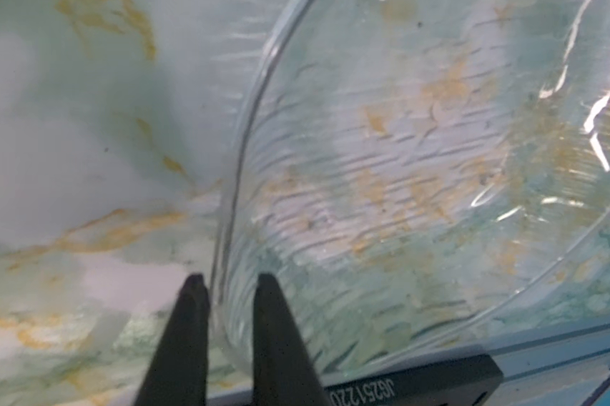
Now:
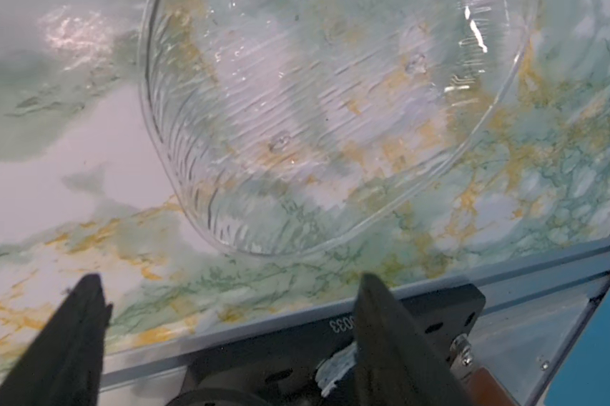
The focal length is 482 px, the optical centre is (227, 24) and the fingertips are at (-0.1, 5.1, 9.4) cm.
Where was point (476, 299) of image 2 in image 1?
[491, 376]
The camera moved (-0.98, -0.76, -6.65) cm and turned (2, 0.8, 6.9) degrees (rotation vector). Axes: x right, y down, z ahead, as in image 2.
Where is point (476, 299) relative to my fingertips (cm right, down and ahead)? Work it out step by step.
In image 1: (491, 376)
Lens distortion: small
With the camera's turn undone = (491, 376) rotated by (-2, -0.8, -6.9) degrees = (531, 364)
Disparity in y = 364 - 299 = 65 px
Pixels from centre = 364 - 24 = 340 px
Depth = (focal length × move down - pixels from centre × move ahead) / disparity = (482 × (-0.76) - 340 × (-6.65)) / 65 = (-366.32 - (-2261)) / 65 = 1894.68 / 65 = 29.1 cm
Right of the camera ≈ 15.0 cm
Down from the camera ≈ 15.6 cm
Offset = (right, down, depth) - fingertips = (15.0, 15.6, 29.1) - (-0.1, 5.1, 9.4) = (15.1, 10.5, 19.7) cm
Would the fingertips close on that exact spot? no
